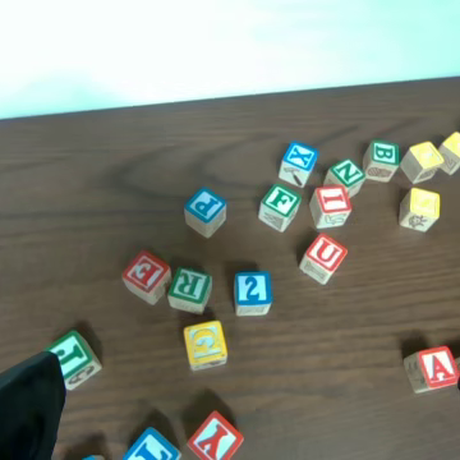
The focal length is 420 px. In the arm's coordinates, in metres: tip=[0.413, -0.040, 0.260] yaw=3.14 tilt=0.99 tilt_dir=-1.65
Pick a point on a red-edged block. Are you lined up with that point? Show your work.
Red-edged block: at (146, 276)
Where the gripper would land if it went straight down: (219, 440)
Offset right in the image ≈ -0.068 m
Offset up in the image ≈ 0.123 m
Image right, in the arm's axes = (cos(yaw), sin(yaw)) = (cos(3.14), sin(3.14)) = (-1.000, 0.002)
Image up, in the arm's axes = (-sin(yaw), cos(yaw)) = (-0.002, -1.000)
Move = offset right × image right + offset up × image up = -0.068 × (-1.000, 0.002) + 0.123 × (-0.002, -1.000) = (0.068, -0.123) m
Goal = tip + move = (0.413, -0.040) + (0.068, -0.123) = (0.481, -0.163) m
Distance to move = √(0.068² + (-0.123)²) = 0.141 m
Lined up (within 0.02 m)? 0.141 ≥ 0.02, so no
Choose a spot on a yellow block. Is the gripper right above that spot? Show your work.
Yellow block: at (206, 344)
Where the gripper would land if it went straight down: (219, 440)
Offset right in the image ≈ -0.014 m
Offset up in the image ≈ 0.068 m
Image right, in the arm's axes = (cos(yaw), sin(yaw)) = (cos(3.14), sin(3.14)) = (-1.000, 0.002)
Image up, in the arm's axes = (-sin(yaw), cos(yaw)) = (-0.002, -1.000)
Move = offset right × image right + offset up × image up = -0.014 × (-1.000, 0.002) + 0.068 × (-0.002, -1.000) = (0.014, -0.068) m
Goal = tip + move = (0.413, -0.040) + (0.014, -0.068) = (0.427, -0.108) m
Distance to move = √(0.014² + (-0.068)²) = 0.069 m
Lined up (within 0.02 m)? 0.069 ≥ 0.02, so no
